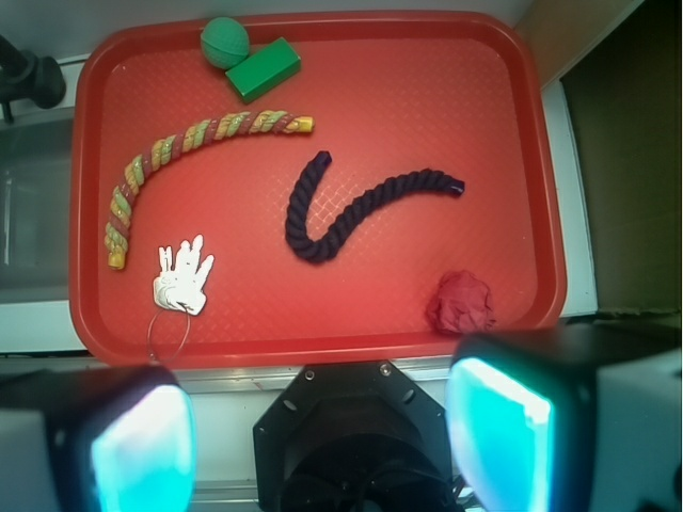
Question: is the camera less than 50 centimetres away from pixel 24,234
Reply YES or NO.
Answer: YES.

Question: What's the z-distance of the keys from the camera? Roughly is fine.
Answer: Approx. 30 centimetres.

